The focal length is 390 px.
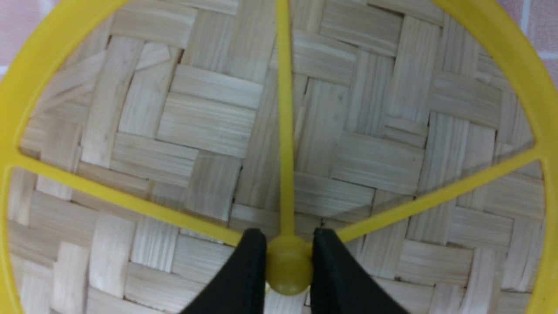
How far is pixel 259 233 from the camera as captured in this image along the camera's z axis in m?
0.112

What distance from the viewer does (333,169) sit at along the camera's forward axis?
13.4cm

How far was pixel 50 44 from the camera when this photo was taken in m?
0.130

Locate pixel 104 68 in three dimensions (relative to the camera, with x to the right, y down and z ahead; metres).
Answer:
(-0.059, -0.031, 0.133)

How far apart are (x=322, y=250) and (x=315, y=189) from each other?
0.118ft

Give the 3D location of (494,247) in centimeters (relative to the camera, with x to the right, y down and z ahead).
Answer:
(7.4, 3.0, 13.8)

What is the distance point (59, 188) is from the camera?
13.0cm

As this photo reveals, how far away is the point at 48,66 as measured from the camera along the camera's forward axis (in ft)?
0.432

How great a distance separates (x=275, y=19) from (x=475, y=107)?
0.247ft

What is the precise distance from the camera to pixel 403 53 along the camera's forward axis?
0.137 m

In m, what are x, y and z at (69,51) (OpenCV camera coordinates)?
(-0.071, -0.037, 0.133)

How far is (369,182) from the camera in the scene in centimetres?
13.5

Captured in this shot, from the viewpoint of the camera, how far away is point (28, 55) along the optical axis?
128 mm

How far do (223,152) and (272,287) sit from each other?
0.153 ft

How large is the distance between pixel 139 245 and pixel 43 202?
35 mm

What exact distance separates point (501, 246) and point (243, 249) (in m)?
0.094

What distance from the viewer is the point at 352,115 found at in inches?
5.31

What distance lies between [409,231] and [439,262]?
1.5 cm
